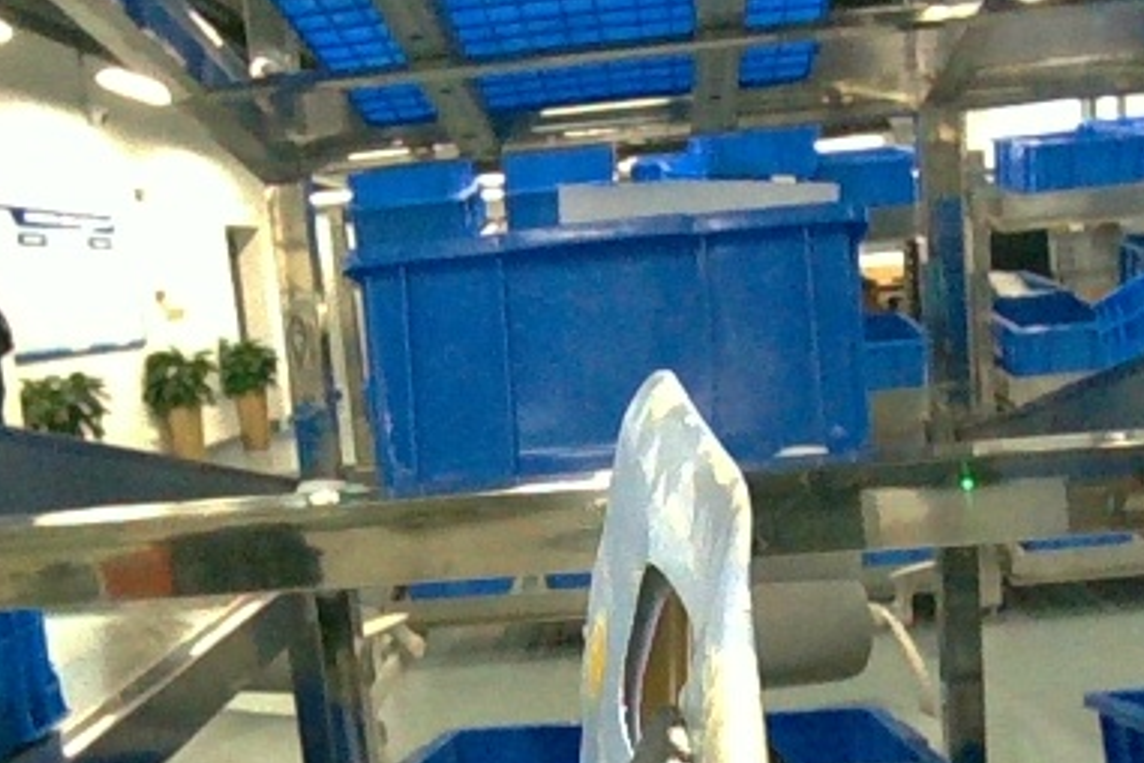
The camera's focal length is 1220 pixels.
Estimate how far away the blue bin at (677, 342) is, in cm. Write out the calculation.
Physical span ≈ 32.3 cm
Endpoints: (373, 370), (858, 326)
Span in pixels = √((858 - 373)² + (370 - 326)²) = 487 px
Distance from the camera = focal length × physical span / span in pixels = 1220 × 32.3 / 487 = 80.9 cm
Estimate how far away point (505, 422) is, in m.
0.817
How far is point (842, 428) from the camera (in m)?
0.804
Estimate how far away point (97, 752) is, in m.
0.847
